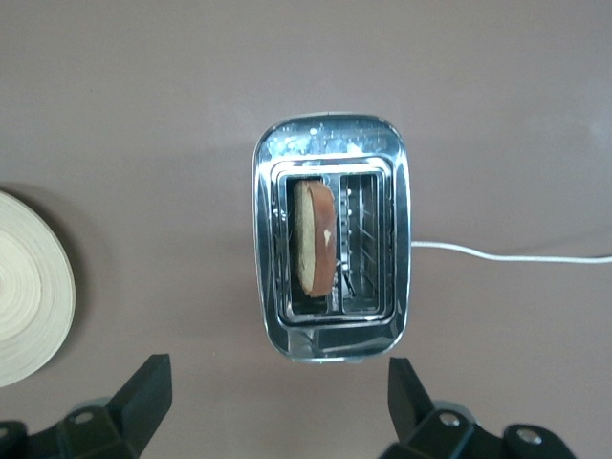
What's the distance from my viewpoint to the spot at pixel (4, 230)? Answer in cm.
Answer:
51.9 centimetres
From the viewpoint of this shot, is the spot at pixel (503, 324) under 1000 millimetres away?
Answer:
Yes
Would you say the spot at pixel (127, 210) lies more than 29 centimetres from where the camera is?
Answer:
Yes
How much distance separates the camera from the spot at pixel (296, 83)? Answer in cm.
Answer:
51.3 centimetres
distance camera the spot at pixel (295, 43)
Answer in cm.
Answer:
50.6 centimetres
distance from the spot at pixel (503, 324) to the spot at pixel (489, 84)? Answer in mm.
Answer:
360 millimetres
